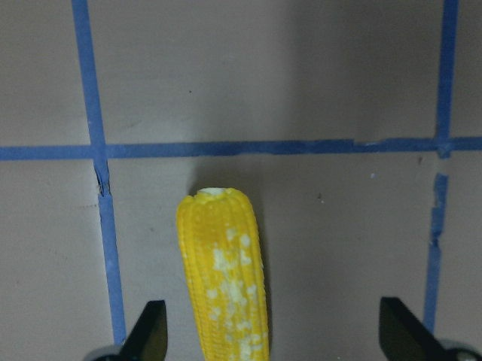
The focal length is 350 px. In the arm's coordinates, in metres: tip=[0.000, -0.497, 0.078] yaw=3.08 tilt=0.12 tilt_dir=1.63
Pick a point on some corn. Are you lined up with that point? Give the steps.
Corn: at (216, 222)
Where the gripper would land: (261, 250)
Offset right in the picture ≈ -0.027 m
Offset up in the picture ≈ 0.023 m
Picture right, in the arm's axes = (cos(yaw), sin(yaw)) = (cos(3.08), sin(3.08)) = (-0.998, 0.062)
Picture up, in the arm's axes = (-sin(yaw), cos(yaw)) = (-0.062, -0.998)
Move = offset right * picture right + offset up * picture up = -0.027 * (-0.998, 0.062) + 0.023 * (-0.062, -0.998) = (0.026, -0.025) m
Target = tip + move = (0.000, -0.497) + (0.026, -0.025) = (0.026, -0.522) m
Length of the move = sqrt(0.026^2 + (-0.025)^2) = 0.036 m
Lined up (within 0.02 m)? 0.036 >= 0.02, so no
